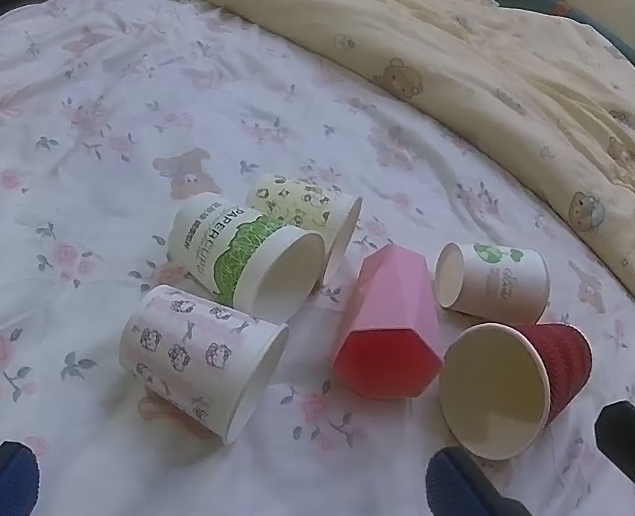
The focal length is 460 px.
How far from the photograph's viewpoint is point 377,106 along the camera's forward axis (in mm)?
564

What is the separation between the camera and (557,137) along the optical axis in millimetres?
560

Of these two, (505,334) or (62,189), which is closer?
(505,334)

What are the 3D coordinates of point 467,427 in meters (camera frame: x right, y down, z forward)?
(0.107, 0.111, 0.288)

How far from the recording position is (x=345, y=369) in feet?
0.919

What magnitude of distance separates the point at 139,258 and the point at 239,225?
3.38 inches

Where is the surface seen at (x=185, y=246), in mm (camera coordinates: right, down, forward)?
(-82, -8, 278)

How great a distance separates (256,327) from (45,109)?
1.071ft

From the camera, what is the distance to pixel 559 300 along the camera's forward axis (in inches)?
16.54

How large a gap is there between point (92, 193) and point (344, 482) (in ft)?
0.900

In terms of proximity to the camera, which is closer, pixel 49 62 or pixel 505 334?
pixel 505 334

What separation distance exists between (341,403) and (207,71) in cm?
41.3

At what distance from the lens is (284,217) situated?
0.308m

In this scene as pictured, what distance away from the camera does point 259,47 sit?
0.597 meters

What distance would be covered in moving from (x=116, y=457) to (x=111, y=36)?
517 millimetres

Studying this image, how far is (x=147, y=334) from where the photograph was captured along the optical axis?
212mm

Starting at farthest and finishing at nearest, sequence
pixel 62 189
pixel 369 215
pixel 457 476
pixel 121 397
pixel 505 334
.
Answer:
pixel 369 215, pixel 62 189, pixel 505 334, pixel 121 397, pixel 457 476

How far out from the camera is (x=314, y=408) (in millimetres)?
274

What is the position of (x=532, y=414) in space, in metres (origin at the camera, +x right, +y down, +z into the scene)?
(0.136, 0.089, 0.250)

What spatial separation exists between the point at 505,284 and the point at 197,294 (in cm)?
23.2

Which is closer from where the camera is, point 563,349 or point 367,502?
point 367,502

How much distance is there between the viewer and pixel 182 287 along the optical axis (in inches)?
11.73

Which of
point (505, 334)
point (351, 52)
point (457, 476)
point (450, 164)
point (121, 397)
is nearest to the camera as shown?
point (457, 476)
